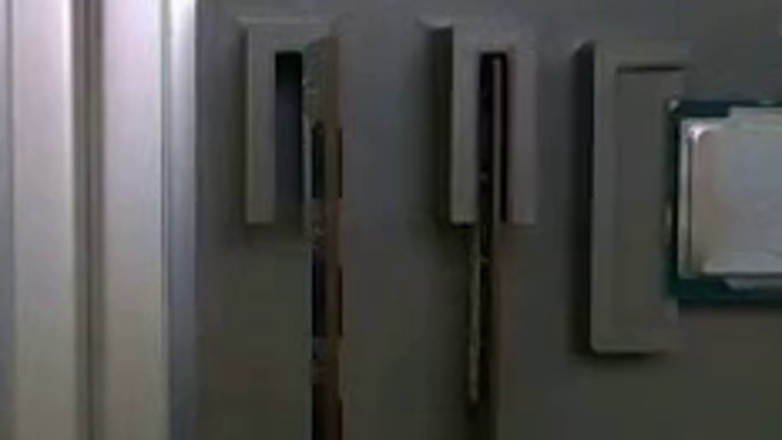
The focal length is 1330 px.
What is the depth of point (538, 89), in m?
0.250
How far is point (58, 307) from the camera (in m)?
0.262
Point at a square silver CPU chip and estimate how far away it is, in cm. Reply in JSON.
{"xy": [763, 230], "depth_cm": 24.2}
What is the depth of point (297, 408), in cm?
25.5
